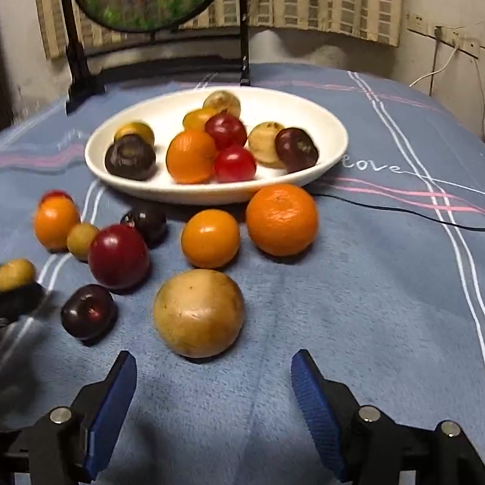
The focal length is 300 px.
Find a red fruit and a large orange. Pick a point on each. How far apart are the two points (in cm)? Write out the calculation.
Red fruit: at (118, 258), depth ≈ 16.2 cm
Large orange: at (282, 216), depth ≈ 16.5 cm
Gap across the image ≈ 9.6 cm
Depth gap = 16.5 − 16.2 = 0.3 cm
Total distance = √(gap across the image² + depth gap²) = √(9.6² + 0.3²) = 9.6 cm
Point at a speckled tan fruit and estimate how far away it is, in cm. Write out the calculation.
Location: (199, 306)
Edges: (153, 317), (244, 310)
Apparent span = √((244 − 153)² + (317 − 310)²) = 91 px
Actual span ≈ 4.3 cm
Distance = focal length × actual span ÷ apparent span = 300 × 4.3 ÷ 91 = 14.2 cm
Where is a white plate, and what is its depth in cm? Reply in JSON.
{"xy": [261, 105], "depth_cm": 32.5}
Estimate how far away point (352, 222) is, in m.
0.199
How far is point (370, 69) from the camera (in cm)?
80.5
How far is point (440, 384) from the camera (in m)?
0.120
